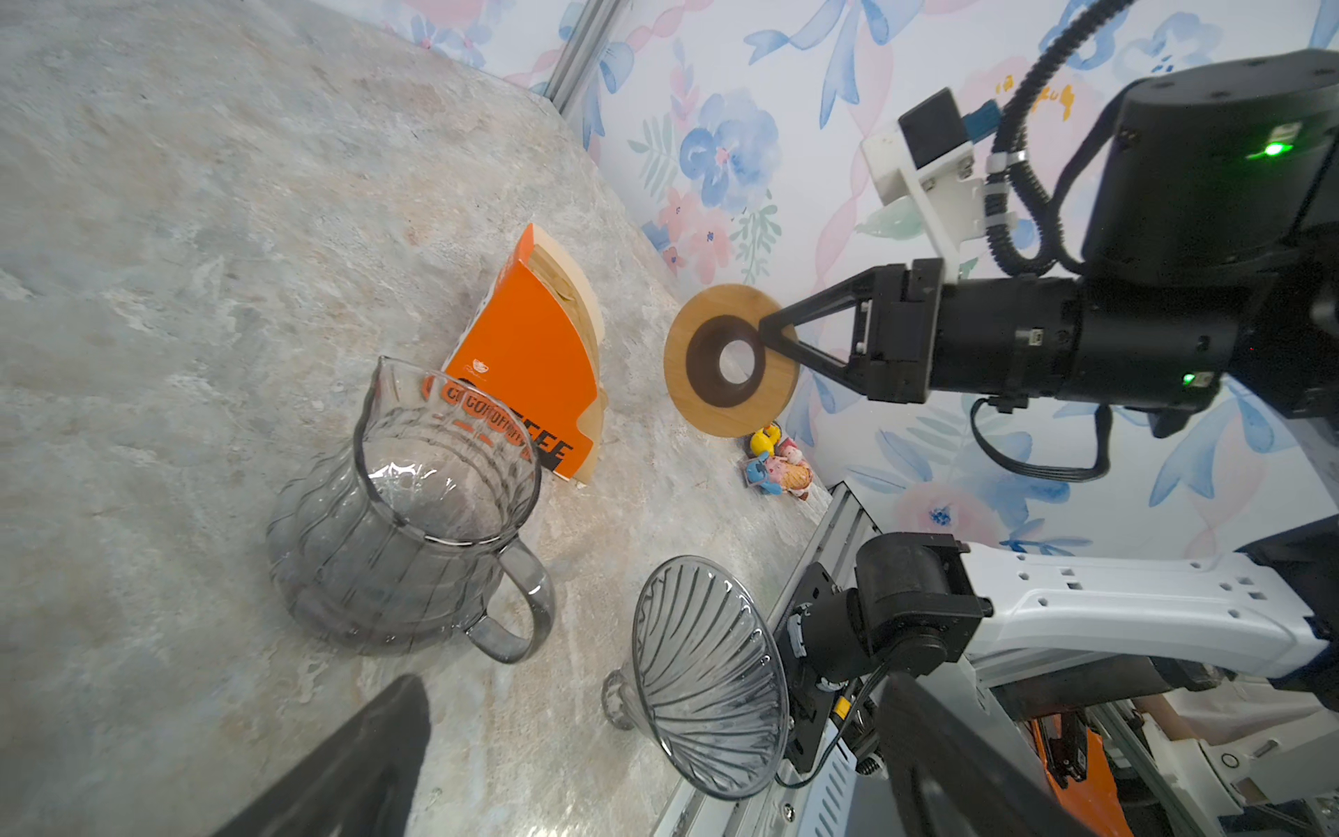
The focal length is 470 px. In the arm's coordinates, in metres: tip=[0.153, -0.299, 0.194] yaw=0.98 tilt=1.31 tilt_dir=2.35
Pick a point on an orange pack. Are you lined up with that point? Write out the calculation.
Orange pack: at (527, 353)
Spot straight below the gripper: (384, 821)
Error right in the image ~ -0.017 m, after correcting for the viewing angle (in raw pixels, the point is right of the landing spot)
Error up in the image ~ 0.205 m
Image right, in the arm's axes = (cos(yaw), sin(yaw)) = (cos(0.98), sin(0.98)) = (0.557, 0.830)
Image up, in the arm's axes = (-sin(yaw), cos(yaw)) = (-0.830, 0.557)
Move = error right * image right + error up * image up = -0.017 * (0.557, 0.830) + 0.205 * (-0.830, 0.557) = (-0.180, 0.100) m
Goal = tip + move = (0.153, -0.299) + (-0.180, 0.100) = (-0.027, -0.199) m
Distance to move = sqrt((-0.180)**2 + 0.100**2) = 0.206 m
Lined up (within 0.02 m)? 0.206 >= 0.02, so no
